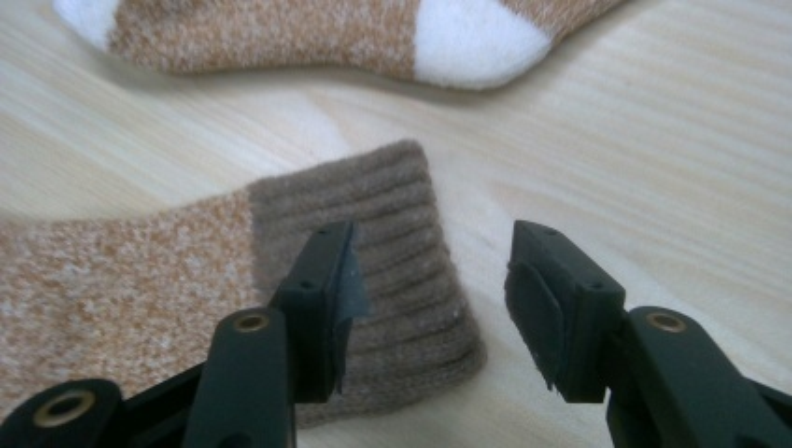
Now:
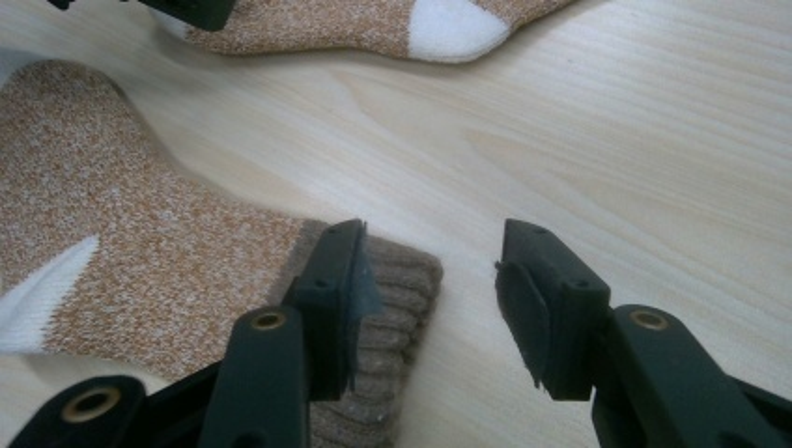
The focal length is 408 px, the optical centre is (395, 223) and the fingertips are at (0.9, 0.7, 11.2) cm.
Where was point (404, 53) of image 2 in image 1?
[409, 75]
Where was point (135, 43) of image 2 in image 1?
[47, 51]
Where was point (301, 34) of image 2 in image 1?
[268, 47]
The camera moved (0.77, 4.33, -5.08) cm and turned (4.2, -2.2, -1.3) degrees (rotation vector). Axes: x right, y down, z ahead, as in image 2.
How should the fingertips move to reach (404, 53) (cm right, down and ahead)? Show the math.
Same point in image 1: (409, 75)
Lens distortion: small
Without the rotation = (409, 75) rotated by (-4.2, 2.2, 1.3) degrees = (427, 108)
Parallax in y = 108 - 53 = 55 px
Pixels from centre = 108 - 223 = -115 px
Depth = (focal length * move down - pixels from centre * move ahead) / parallax = (408 * 4.33 - (-115) * (-5.08)) / 55 = (1766.64 - 584.2) / 55 = 1182.44 / 55 = 21.5 cm
Right of the camera = (x - centre x) * depth / focal length = (404 - 395) * 21.5 / 408 = 0.5 cm
Down from the camera = (y - centre y) * depth / focal length = (53 - 223) * 21.5 / 408 = -9.0 cm
From the fingertips = (right, down, depth) - fingertips = (0.5, -9.0, 21.5) - (0.9, 0.7, 11.2) = (-0.4, -9.7, 10.3) cm
If I closed now, would that point be between the fingertips? no
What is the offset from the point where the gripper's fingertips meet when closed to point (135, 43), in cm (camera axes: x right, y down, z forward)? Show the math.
Same point in image 1: (47, 51)
Lens distortion: small
Without the rotation = (47, 51) rotated by (-4.2, 2.2, 1.3) degrees = (86, 83)
Parallax in x = 86 - 135 = -49 px
Pixels from centre = 86 - 395 = -309 px
Depth = (focal length * move right - pixels from centre * move ahead) / parallax = (408 * 0.77 - (-309) * (-5.08)) / (-49) = (314.16 - 1569.72) / (-49) = -1255.56 / (-49) = 25.6 cm
Right of the camera ~ -16.5 cm
Down from the camera ~ -11.5 cm
From the fingertips = (right, down, depth) - fingertips = (-16.5, -11.5, 25.6) - (0.9, 0.7, 11.2) = (-17.4, -12.2, 14.4) cm
If I closed now, would that point be between the fingertips? no
